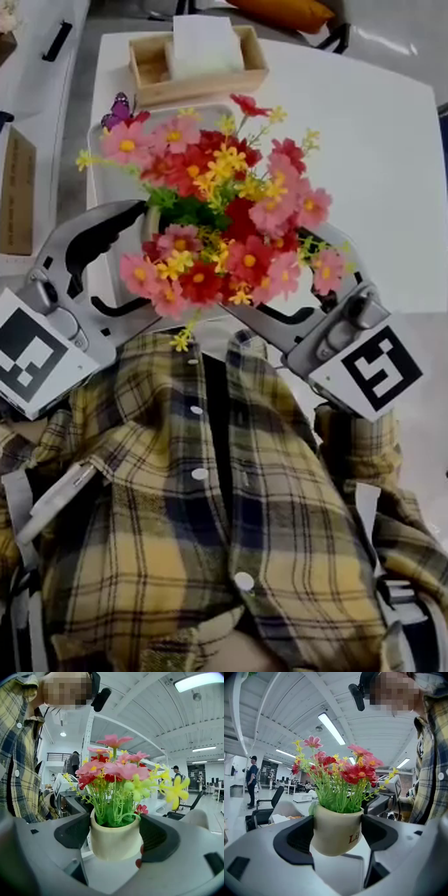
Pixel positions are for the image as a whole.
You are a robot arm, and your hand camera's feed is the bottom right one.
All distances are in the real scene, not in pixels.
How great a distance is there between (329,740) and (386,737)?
224.5 cm

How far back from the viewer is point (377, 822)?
55 millimetres

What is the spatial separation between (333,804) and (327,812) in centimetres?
2.1

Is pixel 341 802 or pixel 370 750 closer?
pixel 341 802

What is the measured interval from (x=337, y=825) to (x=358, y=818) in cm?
2.8

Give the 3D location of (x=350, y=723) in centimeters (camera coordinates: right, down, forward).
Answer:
(43.5, -184.9, 158.6)

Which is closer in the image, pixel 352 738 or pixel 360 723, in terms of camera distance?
pixel 360 723

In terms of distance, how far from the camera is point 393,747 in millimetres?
1986

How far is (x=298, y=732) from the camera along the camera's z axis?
2165mm

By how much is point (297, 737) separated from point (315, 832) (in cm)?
368.3

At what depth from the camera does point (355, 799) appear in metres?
0.091

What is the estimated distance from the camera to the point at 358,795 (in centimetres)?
9.0

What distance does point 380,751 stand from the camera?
8.043 feet

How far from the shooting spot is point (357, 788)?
8.8 centimetres

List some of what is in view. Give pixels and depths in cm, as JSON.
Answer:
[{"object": "cream pot", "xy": [334, 821], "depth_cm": 7.0}]

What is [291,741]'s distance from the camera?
275.0 centimetres

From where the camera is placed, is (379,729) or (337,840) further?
(379,729)

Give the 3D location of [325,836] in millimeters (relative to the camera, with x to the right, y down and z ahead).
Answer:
(-14, 67, 72)
